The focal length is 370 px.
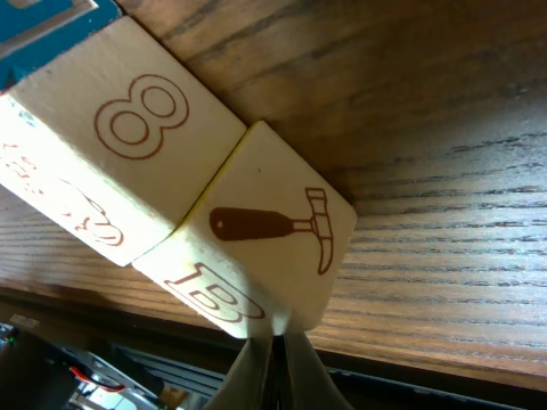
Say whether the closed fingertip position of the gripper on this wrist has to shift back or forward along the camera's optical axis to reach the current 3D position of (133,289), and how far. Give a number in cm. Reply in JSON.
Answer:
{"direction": "forward", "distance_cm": 9.5}

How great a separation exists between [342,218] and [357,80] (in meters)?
0.030

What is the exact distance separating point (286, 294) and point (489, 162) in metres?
0.043

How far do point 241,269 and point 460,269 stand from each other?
0.052m

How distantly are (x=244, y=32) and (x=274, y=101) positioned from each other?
0.014 meters

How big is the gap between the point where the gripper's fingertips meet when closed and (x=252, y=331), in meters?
0.018

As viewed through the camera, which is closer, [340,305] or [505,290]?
[505,290]

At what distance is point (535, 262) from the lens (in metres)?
0.074

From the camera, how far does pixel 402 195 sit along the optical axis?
0.075 metres

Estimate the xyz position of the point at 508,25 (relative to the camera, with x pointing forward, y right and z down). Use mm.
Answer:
(47, 31, -23)

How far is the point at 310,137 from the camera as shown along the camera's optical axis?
7.4 centimetres

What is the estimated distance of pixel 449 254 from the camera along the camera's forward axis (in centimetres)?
8.2

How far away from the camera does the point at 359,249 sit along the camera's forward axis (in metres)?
0.093

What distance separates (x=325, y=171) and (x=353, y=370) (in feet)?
0.314

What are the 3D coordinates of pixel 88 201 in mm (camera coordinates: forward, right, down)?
(66, -33, -1)

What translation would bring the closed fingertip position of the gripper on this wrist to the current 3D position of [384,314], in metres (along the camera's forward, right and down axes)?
(0.016, 0.033, -0.001)

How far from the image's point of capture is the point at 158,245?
6.8cm

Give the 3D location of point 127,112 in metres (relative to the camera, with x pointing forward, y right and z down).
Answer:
(0.064, -0.025, -0.016)

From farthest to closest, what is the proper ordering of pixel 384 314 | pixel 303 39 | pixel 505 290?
1. pixel 384 314
2. pixel 505 290
3. pixel 303 39

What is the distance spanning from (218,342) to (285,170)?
0.135 meters

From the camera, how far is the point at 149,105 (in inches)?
2.63

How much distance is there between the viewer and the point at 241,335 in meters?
0.082

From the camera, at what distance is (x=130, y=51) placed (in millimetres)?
67

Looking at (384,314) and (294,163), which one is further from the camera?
(384,314)

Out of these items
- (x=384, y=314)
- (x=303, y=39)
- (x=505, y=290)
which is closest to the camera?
(x=303, y=39)

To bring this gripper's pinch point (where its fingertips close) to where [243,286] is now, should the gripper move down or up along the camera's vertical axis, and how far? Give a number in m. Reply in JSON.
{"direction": "up", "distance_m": 0.019}
